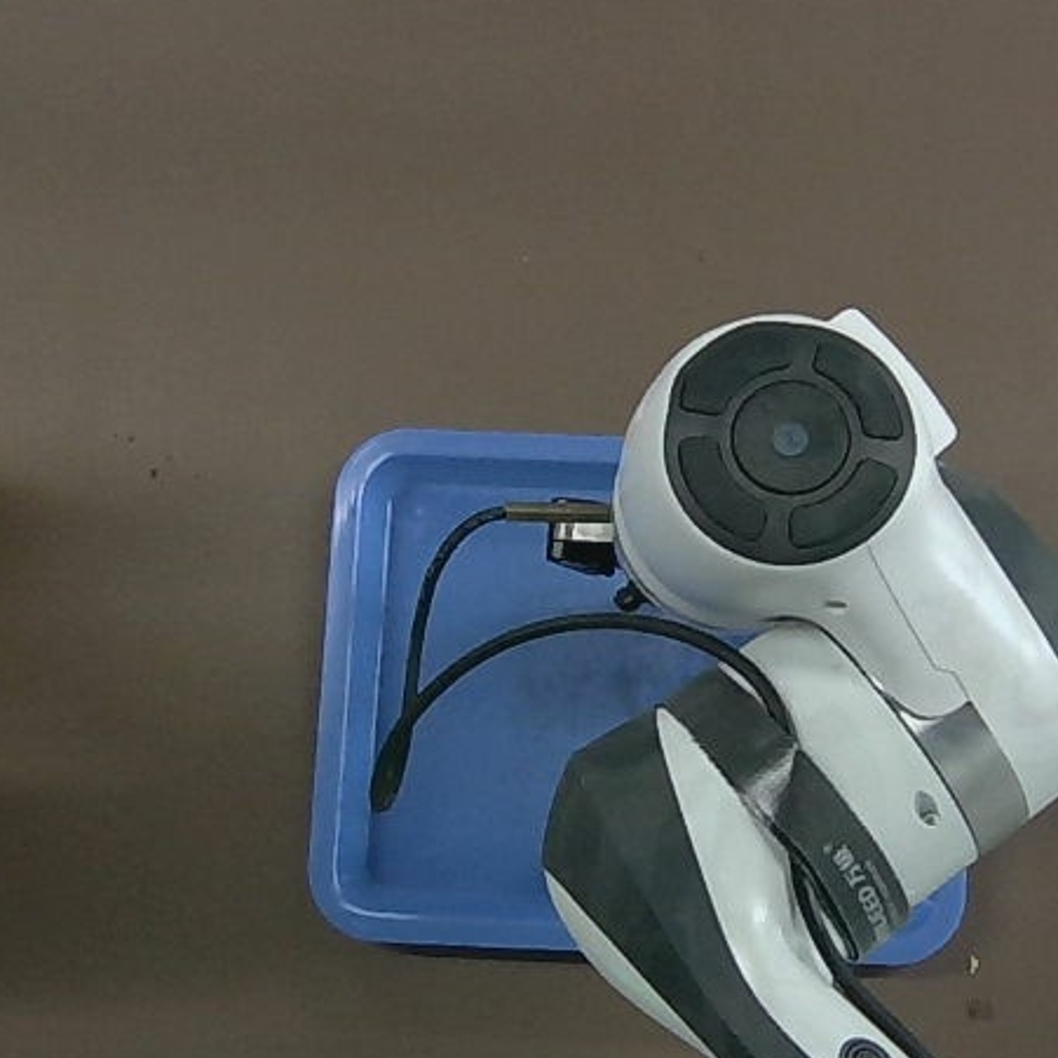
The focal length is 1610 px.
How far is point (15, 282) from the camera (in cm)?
87.8
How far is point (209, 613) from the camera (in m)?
0.856
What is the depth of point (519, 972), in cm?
83.5
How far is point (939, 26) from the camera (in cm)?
89.3
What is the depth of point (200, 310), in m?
0.880
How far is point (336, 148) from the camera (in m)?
0.887
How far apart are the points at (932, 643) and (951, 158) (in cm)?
50.8
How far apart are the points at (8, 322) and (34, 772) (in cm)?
24.5
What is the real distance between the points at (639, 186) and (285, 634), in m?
0.312
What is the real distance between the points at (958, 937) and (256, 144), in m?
0.573
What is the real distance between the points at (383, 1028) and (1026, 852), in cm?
34.8
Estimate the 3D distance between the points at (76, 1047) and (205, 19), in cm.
55.9
